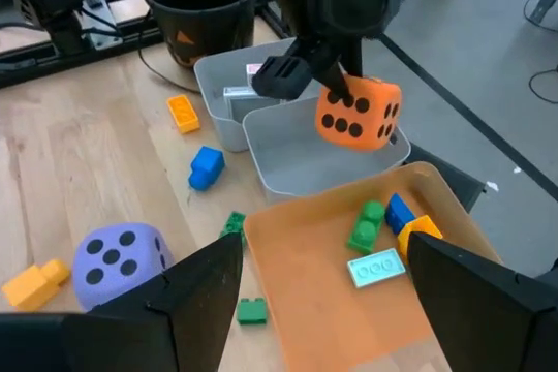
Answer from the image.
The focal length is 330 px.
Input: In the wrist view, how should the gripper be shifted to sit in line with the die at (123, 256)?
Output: left 18.2 cm, then down 12.8 cm
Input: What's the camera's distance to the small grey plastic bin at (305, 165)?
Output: 49.9 cm
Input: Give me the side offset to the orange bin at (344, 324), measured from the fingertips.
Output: right 4.9 cm
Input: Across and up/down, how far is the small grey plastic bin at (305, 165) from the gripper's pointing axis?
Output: right 0.9 cm, then down 8.9 cm
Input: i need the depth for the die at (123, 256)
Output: 33.6 cm
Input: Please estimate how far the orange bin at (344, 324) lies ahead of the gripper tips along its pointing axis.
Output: 20.5 cm
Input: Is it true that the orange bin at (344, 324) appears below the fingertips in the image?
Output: yes
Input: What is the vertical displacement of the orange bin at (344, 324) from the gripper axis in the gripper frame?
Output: down 22.5 cm
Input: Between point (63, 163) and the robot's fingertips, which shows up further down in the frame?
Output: the robot's fingertips
